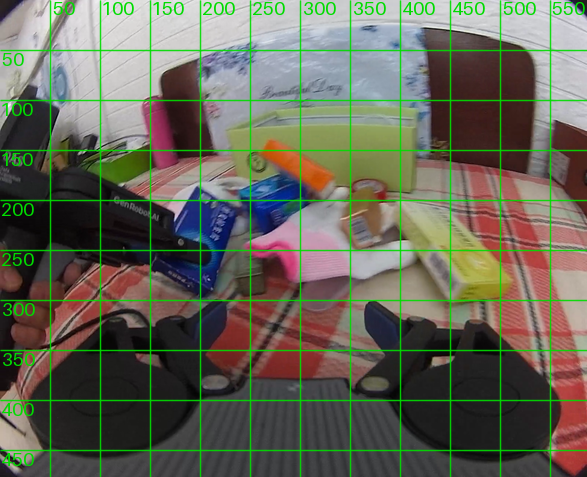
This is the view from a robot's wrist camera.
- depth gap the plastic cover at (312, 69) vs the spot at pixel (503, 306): 270 millimeters
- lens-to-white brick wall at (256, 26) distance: 442 millimeters
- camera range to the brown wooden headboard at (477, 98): 342 millimeters
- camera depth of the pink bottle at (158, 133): 599 millimeters
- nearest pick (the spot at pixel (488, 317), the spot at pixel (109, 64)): The spot at pixel (488, 317)
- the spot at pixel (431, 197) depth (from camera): 319 millimeters
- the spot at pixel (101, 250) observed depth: 171 millimeters
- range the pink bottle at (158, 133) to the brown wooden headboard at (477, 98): 707 millimeters
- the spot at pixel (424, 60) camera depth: 349 millimeters
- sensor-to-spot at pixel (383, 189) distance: 316 millimeters
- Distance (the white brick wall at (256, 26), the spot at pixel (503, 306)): 621 millimeters
